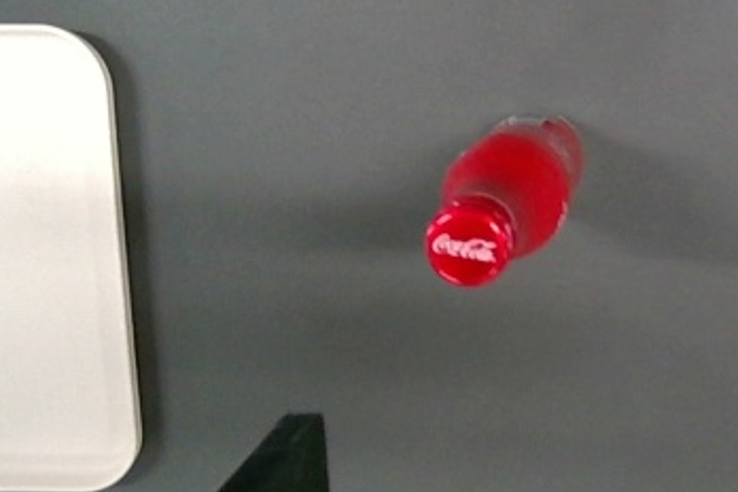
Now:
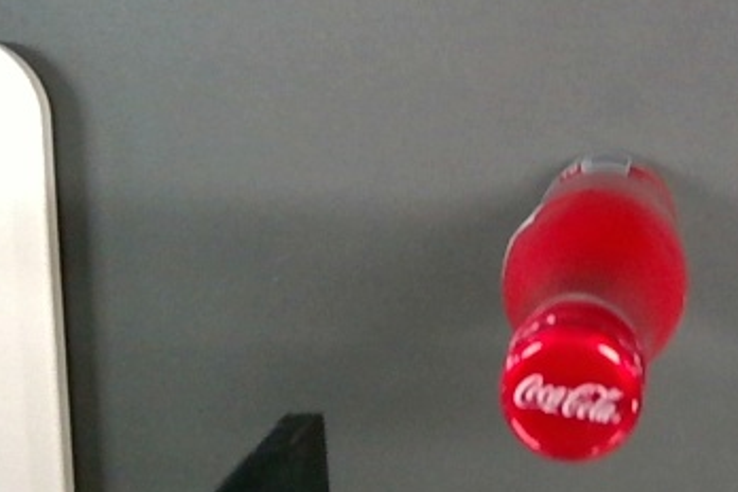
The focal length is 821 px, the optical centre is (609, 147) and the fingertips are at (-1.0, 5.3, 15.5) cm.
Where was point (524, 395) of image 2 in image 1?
[439, 246]
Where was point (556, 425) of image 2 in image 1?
[457, 263]
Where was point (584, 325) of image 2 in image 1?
[476, 207]
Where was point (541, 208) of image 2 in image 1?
[472, 146]
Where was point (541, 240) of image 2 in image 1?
[465, 164]
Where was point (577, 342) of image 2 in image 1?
[474, 218]
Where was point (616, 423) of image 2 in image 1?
[493, 262]
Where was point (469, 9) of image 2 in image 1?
[427, 3]
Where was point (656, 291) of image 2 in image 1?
[543, 200]
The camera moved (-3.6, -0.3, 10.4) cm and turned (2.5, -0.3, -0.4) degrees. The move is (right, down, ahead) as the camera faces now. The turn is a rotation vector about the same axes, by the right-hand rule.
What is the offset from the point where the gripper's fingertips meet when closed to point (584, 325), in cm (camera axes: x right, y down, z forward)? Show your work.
Match in image 1: (476, 207)
Lens distortion: small
With the camera's turn undone = (476, 207) rotated by (-2.5, 0.3, 0.4) degrees = (479, 242)
Disparity in x = 479 - 584 = -105 px
Pixels from centre = 479 - 609 = -130 px
Depth = (focal length * move right - pixels from centre * move ahead) / disparity = (821 * (-3.6) - (-130) * 10.4) / (-105) = (-2955.6 - (-1352)) / (-105) = -1603.6 / (-105) = 15.3 cm
Right of the camera = (x - centre x) * depth / focal length = (584 - 609) * 15.3 / 821 = -0.5 cm
Down from the camera = (y - centre y) * depth / focal length = (325 - 147) * 15.3 / 821 = 3.3 cm
From the fingertips = (right, down, depth) - fingertips = (-0.5, 3.3, 15.3) - (-1.0, 5.3, 15.5) = (0.5, -2.0, -0.2) cm
If I closed now, would that point be between the fingertips? no
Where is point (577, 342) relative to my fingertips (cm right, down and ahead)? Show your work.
Match in image 1: (474, 218)
Lens distortion: small
With the camera's turn undone = (474, 218) rotated by (-2.5, 0.3, 0.4) degrees = (477, 253)
Disparity in x = 477 - 577 = -100 px
Pixels from centre = 477 - 609 = -132 px
Depth = (focal length * move right - pixels from centre * move ahead) / disparity = (821 * (-3.6) - (-132) * 10.4) / (-100) = (-2955.6 - (-1372.8)) / (-100) = -1582.8 / (-100) = 15.8 cm
Right of the camera = (x - centre x) * depth / focal length = (577 - 609) * 15.8 / 821 = -0.6 cm
Down from the camera = (y - centre y) * depth / focal length = (342 - 147) * 15.8 / 821 = 3.8 cm
From the fingertips = (right, down, depth) - fingertips = (-0.6, 3.8, 15.8) - (-1.0, 5.3, 15.5) = (0.4, -1.5, 0.3) cm
If I closed now, would that point be between the fingertips? maybe
